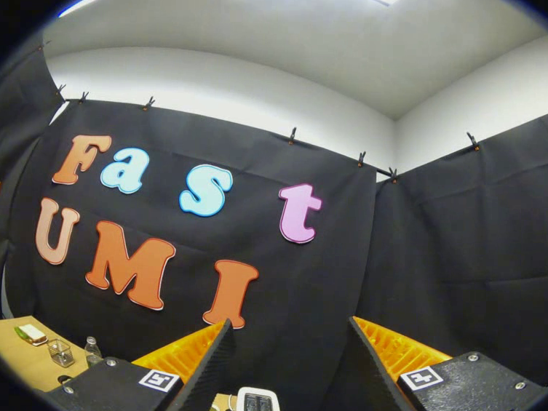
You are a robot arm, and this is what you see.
Prompt: If I'm looking through this camera, how far away is the point at <235, 104>? Report lengths in centimeters.
Response: 179.8 cm

Prompt: How much distance separates the camera from the point at <248, 276>? Report lengths in centimeters.
Response: 74.7 cm

Prompt: Which one is more in the foreground, the point at <125, 292> or the point at <296, 78>?
Response: The point at <125, 292>

Prompt: Along the viewing direction, how far away is the point at <324, 254>? Report lengths in centimeters.
Response: 85.5 cm

Prompt: Looking at this photo, what's the depth of the point at <259, 132>? Report lengths in centimeters.
Response: 103.8 cm

Prompt: Depth reading at the point at <324, 206>? Report lengths in centimeters.
Response: 94.8 cm

Prompt: Measure the point at <259, 132> to the point at <248, 276>, straight line. Report lengths in centimeters.
Response: 71.6 cm

